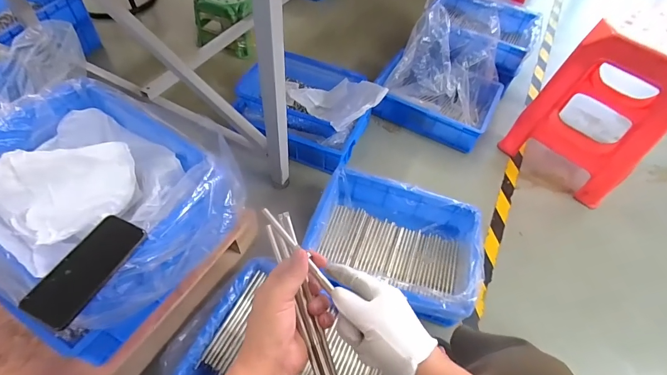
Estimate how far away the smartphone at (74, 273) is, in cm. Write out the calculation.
Opposite edges: (38, 319), (133, 224)
Actual size parallel to the image plane ≈ 19.1 cm
Size in the image = √((133 − 38)² + (319 − 224)²) = 134 px
Focal length ≈ 360 px
Depth = focal length × actual size ÷ size in the image = 360 × 19.1 ÷ 134 = 51.3 cm
